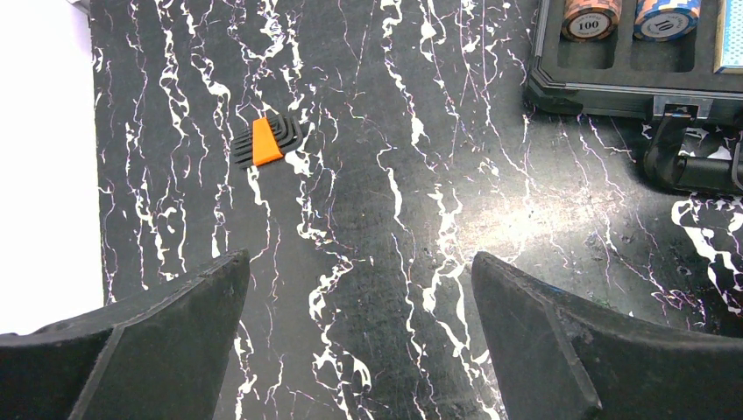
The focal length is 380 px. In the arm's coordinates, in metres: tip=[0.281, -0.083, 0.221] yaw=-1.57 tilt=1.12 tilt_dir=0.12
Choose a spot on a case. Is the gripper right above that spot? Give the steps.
Case: at (618, 76)
Where the gripper would land: (413, 284)
Offset right in the image ≈ 0.166 m
Offset up in the image ≈ 0.151 m
Image right, in the arm's axes = (cos(yaw), sin(yaw)) = (cos(-1.57), sin(-1.57)) = (0.001, -1.000)
Image up, in the arm's axes = (-sin(yaw), cos(yaw)) = (1.000, 0.001)
Move = offset right × image right + offset up × image up = 0.166 × (0.001, -1.000) + 0.151 × (1.000, 0.001) = (0.151, -0.166) m
New position = tip + move = (0.281, -0.083) + (0.151, -0.166) = (0.432, -0.249) m
Distance to move = √(0.151² + (-0.166)²) = 0.224 m
Lined up (within 0.02 m)? 0.224 ≥ 0.02, so no
